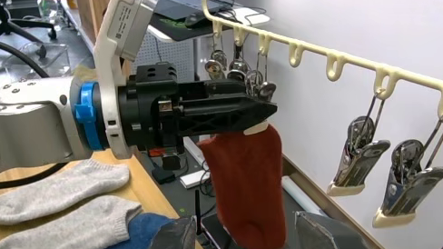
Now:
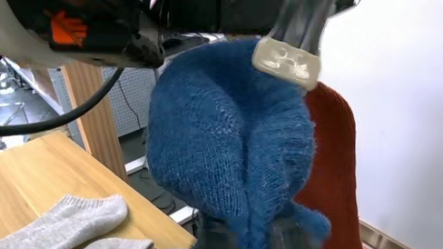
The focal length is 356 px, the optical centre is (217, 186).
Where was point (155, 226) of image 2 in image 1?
[146, 193]
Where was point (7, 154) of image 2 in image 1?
hidden
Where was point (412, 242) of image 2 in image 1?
[388, 244]
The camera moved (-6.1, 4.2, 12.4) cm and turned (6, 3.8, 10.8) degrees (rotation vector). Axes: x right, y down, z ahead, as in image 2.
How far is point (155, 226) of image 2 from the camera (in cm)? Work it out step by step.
Same point in image 1: (146, 193)
Lens distortion: small
Corrected for the turn = (146, 193) rotated by (-6, -3.8, -10.8) degrees = (127, 247)
Disparity in x = 127 - 155 = -28 px
Pixels from centre = 127 - 217 = -90 px
Depth = (focal length × move right - pixels from centre × move ahead) / disparity = (356 × (-6.1) - (-90) × 12.4) / (-28) = (-2171.6 - (-1116)) / (-28) = -1055.6 / (-28) = 37.7 cm
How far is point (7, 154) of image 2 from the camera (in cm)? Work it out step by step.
Same point in image 1: hidden, so can't triangulate
Estimated depth ≈ 54.2 cm
